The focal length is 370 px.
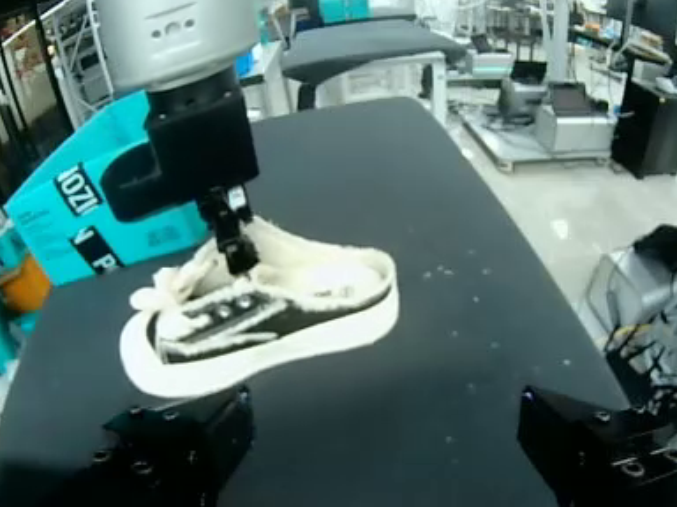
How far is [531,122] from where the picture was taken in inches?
79.30

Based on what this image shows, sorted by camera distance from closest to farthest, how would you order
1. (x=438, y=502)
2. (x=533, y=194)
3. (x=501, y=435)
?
(x=438, y=502)
(x=501, y=435)
(x=533, y=194)

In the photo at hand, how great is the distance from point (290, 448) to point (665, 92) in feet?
7.55

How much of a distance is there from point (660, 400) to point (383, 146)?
983 millimetres

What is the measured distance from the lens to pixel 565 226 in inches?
55.74

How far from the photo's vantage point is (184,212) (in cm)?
42.9

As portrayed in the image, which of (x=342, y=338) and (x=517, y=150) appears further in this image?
(x=517, y=150)

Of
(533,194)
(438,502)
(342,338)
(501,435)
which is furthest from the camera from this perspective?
(533,194)

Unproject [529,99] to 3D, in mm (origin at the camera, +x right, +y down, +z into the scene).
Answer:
(1177, -994, 1989)

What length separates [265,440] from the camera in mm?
259

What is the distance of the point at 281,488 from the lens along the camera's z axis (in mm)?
229

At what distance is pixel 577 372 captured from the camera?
0.815 feet

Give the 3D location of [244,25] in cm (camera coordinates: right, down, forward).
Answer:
(-5.6, -12.7, 17.6)

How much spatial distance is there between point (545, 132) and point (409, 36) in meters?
0.90

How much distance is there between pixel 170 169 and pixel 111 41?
90 mm

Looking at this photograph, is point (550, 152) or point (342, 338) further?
point (550, 152)

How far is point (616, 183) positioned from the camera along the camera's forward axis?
159.3cm

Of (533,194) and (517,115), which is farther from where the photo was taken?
(517,115)

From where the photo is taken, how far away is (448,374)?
27.6cm

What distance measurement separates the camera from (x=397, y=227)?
421 millimetres

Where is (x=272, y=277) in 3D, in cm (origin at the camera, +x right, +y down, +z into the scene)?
(-5.4, 1.9, 29.9)

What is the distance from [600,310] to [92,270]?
4.096 ft

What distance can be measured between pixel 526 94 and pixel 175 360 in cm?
239.5
